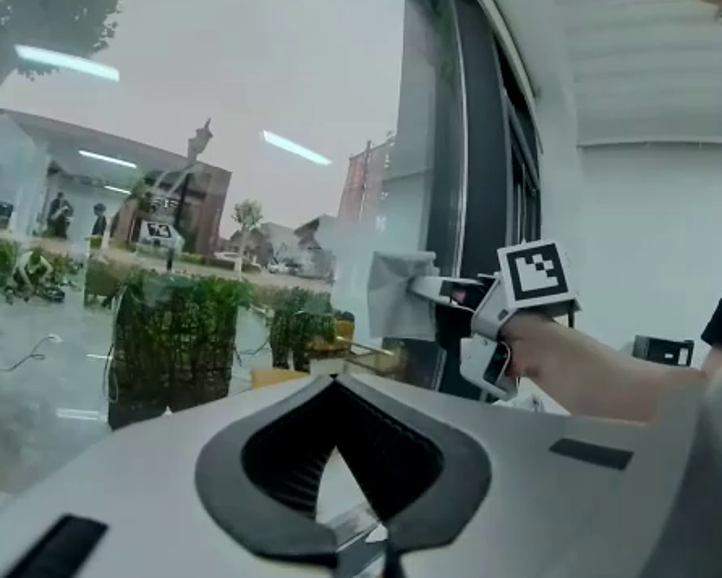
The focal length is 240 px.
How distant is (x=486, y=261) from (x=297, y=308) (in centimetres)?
49.1

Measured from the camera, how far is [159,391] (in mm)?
327

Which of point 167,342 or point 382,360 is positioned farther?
point 382,360

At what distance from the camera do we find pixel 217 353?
392 millimetres

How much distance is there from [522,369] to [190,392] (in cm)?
49.4

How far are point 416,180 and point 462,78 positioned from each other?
0.427 m

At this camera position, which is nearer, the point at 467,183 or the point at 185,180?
the point at 185,180

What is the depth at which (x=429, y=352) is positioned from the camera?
2.263ft

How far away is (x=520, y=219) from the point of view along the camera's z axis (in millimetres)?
1161

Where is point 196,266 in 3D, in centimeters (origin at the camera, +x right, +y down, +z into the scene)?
(-27.9, -3.3, 35.9)

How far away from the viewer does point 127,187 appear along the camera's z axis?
0.258 metres

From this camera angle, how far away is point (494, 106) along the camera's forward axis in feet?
1.942

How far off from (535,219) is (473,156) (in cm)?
91.5

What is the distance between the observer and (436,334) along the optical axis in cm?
32.5

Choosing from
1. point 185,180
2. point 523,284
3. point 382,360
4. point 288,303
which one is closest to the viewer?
point 523,284

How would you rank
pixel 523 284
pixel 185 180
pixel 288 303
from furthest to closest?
pixel 288 303, pixel 185 180, pixel 523 284

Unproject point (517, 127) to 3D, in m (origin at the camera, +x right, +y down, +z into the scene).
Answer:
(0.642, -0.613, 0.772)

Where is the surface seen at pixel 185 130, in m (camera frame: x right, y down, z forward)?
(-0.298, -0.270, 0.300)

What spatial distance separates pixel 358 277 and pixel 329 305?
0.105m

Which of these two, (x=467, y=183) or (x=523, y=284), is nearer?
(x=523, y=284)

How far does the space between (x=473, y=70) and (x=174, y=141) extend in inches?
36.59

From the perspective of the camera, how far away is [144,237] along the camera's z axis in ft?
0.967

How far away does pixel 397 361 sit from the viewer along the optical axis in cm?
71.6
